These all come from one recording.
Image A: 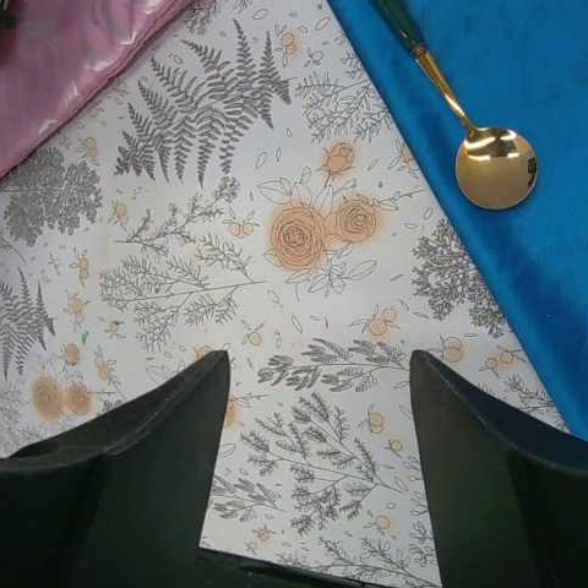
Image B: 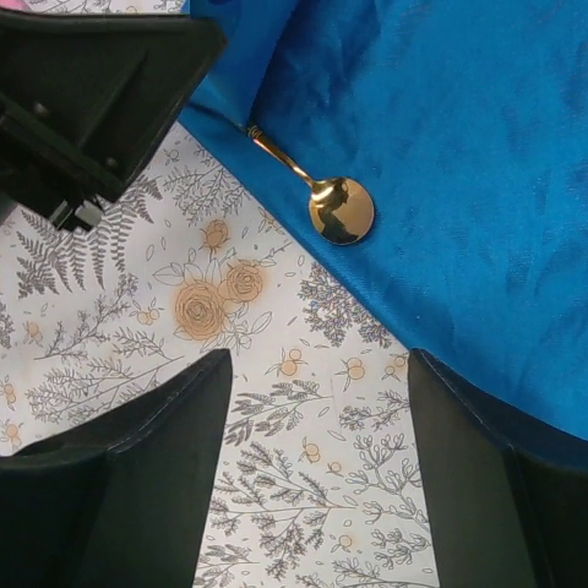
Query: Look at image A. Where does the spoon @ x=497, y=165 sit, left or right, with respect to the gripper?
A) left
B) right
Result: B) right
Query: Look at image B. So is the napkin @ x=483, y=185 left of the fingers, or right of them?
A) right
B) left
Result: A) right
